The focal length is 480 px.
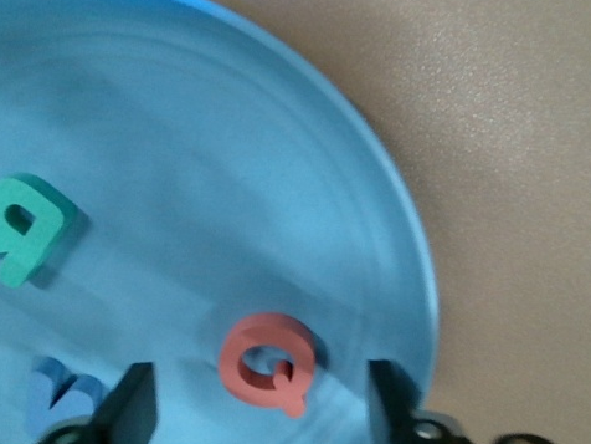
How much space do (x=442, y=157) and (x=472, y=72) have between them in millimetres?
25

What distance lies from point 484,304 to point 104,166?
0.127 m

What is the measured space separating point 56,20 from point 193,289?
0.088 m

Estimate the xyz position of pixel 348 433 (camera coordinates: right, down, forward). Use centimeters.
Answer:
(1.7, 6.8, 15.8)

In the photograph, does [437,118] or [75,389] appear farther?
[75,389]

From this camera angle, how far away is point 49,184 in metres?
0.150

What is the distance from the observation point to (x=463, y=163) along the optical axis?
14.2cm

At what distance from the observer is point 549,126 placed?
13.7 cm

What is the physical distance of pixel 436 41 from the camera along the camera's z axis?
5.19 inches

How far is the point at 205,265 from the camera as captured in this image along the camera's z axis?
155 millimetres

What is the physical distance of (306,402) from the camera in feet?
0.539

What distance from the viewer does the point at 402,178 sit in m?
0.144

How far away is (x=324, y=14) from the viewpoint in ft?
0.431

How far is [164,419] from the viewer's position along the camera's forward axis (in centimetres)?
17.4

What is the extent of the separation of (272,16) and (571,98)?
8.8 cm

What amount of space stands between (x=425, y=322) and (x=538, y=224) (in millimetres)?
48

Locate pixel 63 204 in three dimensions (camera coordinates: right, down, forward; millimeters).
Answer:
(-72, -5, 149)

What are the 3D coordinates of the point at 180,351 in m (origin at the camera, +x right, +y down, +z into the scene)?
(-0.039, 0.044, 0.165)

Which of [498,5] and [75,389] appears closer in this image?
[498,5]

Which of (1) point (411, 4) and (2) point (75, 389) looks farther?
(2) point (75, 389)
